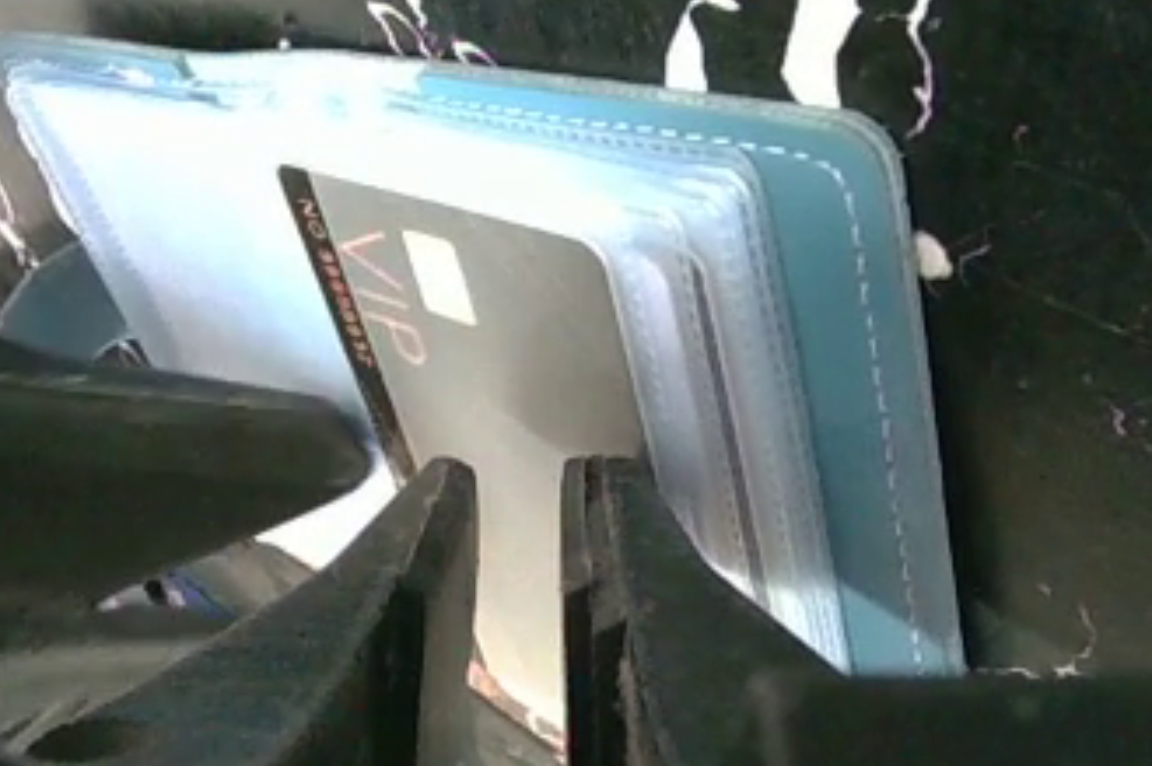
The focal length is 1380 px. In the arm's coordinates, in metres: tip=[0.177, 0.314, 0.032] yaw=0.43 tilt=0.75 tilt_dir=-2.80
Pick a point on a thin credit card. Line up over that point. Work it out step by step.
Thin credit card: pixel (477, 327)
Going straight down, the gripper lands at: (579, 428)
Gap right in the image ~ -0.015 m
Gap up in the image ~ 0.006 m
Image right, in the arm's axes = (cos(yaw), sin(yaw)) = (cos(0.43), sin(0.43)) = (0.909, 0.417)
Image up, in the arm's axes = (-sin(yaw), cos(yaw)) = (-0.417, 0.909)
Move = gap right * image right + gap up * image up = -0.015 * (0.909, 0.417) + 0.006 * (-0.417, 0.909) = (-0.016, -0.001) m
Target = tip + move = (0.177, 0.314) + (-0.016, -0.001) = (0.161, 0.313) m
Length of the move = sqrt((-0.016)**2 + (-0.001)**2) = 0.016 m
Already lined up (within 0.02 m)? 0.016 < 0.02, so yes
